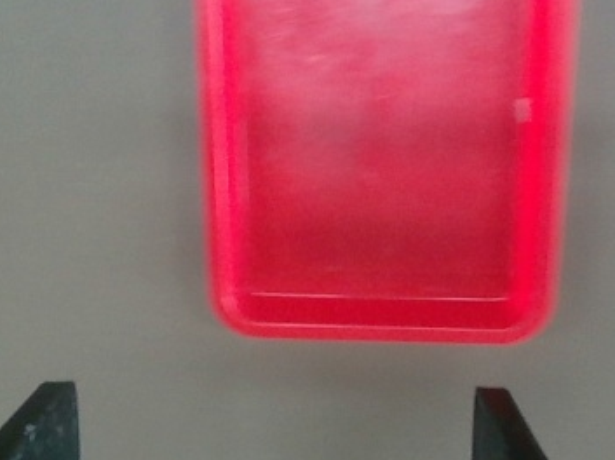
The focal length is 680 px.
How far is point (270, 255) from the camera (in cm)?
54.8
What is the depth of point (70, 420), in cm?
14.6
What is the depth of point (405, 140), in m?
0.52
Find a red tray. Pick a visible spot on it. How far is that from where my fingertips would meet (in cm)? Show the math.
Where the fingertips would meet: pixel (282, 401), depth ≈ 16.4 cm
Red tray: pixel (385, 35), depth ≈ 50.5 cm
Ahead = object depth - fingertip depth = 50.5 - 16.4 = 34.1 cm
Right of the fingertips ≈ 5.5 cm
Down from the fingertips ≈ -15.0 cm
Straight-line distance = sqrt(ahead^2 + right^2 + down^2) = sqrt(34.1^2 + 5.5^2 + (-15.0)^2) = 37.7 cm
